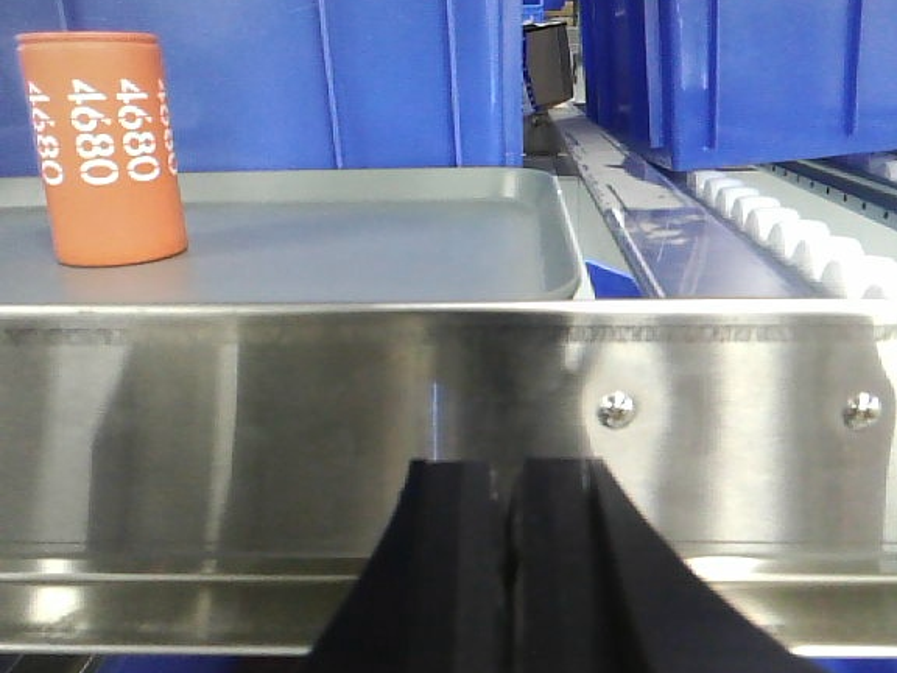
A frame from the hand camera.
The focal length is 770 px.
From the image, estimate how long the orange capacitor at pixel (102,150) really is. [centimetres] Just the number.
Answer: 8.0
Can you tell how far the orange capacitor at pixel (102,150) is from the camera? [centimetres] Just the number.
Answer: 26.5
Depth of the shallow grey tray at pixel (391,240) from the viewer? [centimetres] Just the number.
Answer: 32.8
